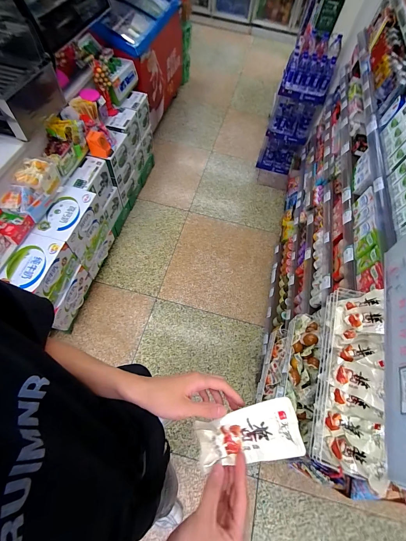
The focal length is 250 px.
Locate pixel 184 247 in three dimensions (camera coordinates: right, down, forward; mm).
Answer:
(-144, -177, 1904)

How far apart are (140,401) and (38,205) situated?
1189mm

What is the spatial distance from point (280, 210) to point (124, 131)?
4.373 feet

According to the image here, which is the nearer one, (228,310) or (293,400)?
(293,400)

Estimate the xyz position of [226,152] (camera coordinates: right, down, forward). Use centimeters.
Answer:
(22.2, -112.9, 239.2)

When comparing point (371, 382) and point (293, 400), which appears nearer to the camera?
point (371, 382)

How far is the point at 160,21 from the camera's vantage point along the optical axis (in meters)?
2.03

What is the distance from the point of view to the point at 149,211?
198.7 centimetres

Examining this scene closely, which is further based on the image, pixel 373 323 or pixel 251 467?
pixel 251 467

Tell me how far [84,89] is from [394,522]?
9.166ft

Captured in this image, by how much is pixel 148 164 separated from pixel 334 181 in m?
1.47

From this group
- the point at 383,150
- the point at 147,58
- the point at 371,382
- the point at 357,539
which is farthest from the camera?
the point at 147,58

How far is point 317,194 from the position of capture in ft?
4.89

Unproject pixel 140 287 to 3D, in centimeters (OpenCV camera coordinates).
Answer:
(-43.0, 12.0, 172.7)

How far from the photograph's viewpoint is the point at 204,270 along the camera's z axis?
6.026 feet

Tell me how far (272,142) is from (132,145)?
45.85 inches

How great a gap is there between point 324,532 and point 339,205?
1.60m

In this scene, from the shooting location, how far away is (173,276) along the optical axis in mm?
1784

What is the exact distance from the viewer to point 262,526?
1230 mm

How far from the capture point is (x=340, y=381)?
1.857 feet

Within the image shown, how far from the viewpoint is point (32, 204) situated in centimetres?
116.5

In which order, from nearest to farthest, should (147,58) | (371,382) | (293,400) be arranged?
(371,382)
(293,400)
(147,58)

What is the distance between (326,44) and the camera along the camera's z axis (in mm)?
1604
